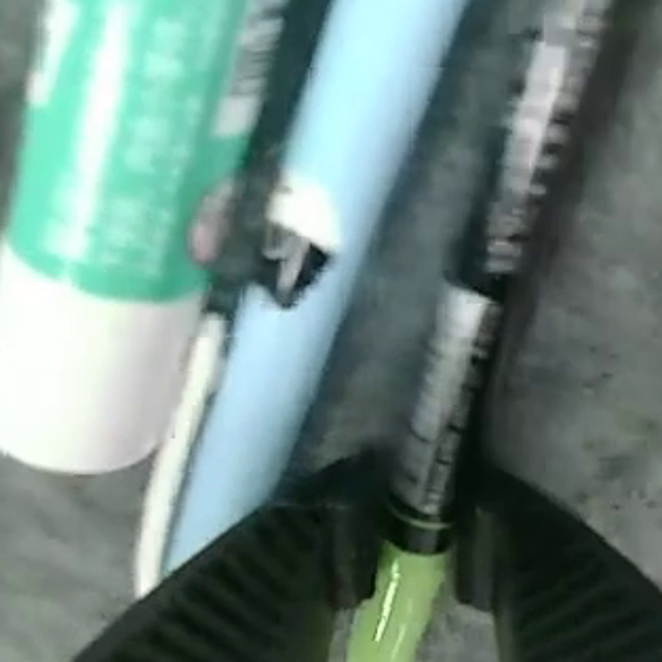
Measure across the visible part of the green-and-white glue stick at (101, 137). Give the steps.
Real size ≈ 1.7 cm
Edge pixels: (23, 123), (211, 158)
Size in pixels = sqrt((211 - 23)^2 + (158 - 123)^2) = 191 px
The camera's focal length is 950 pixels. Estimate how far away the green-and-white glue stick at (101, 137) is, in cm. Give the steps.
Distance from the camera = focal length * real size / size in pixels = 950 * 1.7 / 191 = 8.5 cm
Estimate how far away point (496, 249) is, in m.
0.10
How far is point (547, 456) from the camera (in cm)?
11.7
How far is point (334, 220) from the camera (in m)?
0.09
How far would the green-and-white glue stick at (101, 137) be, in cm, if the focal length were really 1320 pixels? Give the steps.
Distance from the camera = focal length * real size / size in pixels = 1320 * 1.7 / 191 = 11.7 cm
